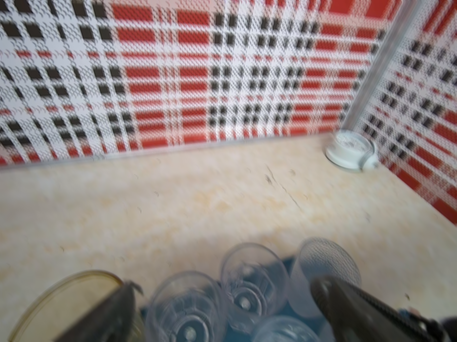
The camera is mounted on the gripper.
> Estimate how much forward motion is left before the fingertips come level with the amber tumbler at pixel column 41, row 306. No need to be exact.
roughly 4 centimetres
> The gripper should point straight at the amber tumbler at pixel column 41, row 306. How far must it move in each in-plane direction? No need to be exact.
left by 15 centimetres, down by 7 centimetres
